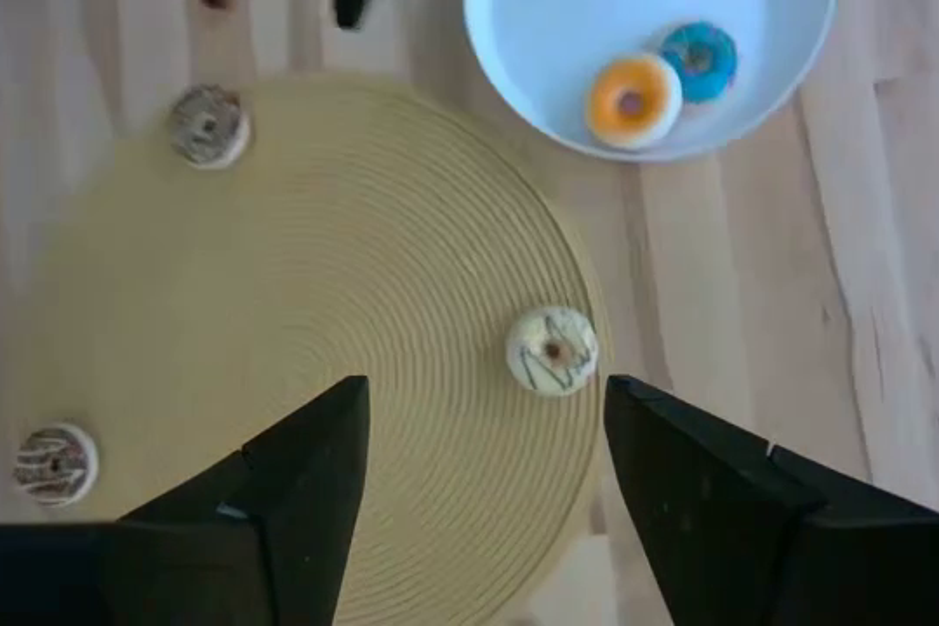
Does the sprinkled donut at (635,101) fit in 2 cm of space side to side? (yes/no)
no

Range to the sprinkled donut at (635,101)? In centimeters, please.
29.8 cm

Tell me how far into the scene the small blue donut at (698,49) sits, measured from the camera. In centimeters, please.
30.3 cm

